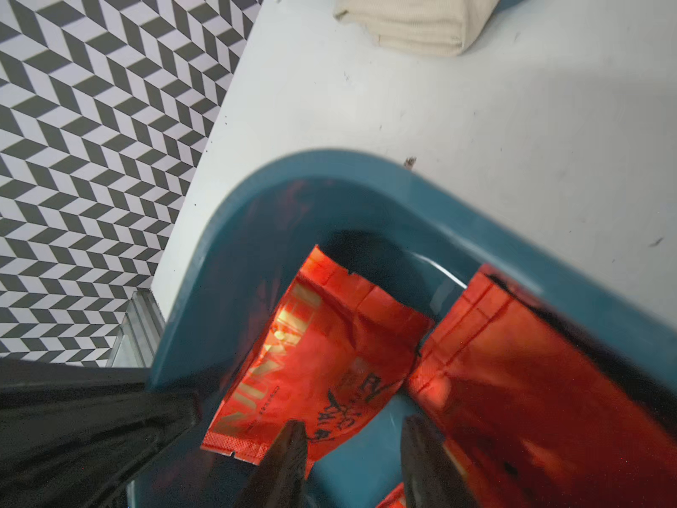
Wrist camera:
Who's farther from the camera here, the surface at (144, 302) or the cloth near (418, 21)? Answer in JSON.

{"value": "surface at (144, 302)"}

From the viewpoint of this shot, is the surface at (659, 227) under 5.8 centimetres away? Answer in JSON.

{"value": false}

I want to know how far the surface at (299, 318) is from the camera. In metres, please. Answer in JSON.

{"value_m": 0.109}

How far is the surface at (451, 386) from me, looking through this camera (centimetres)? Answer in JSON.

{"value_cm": 11.2}

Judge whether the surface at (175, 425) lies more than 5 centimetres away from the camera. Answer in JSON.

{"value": true}

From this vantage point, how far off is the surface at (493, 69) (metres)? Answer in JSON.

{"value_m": 0.188}

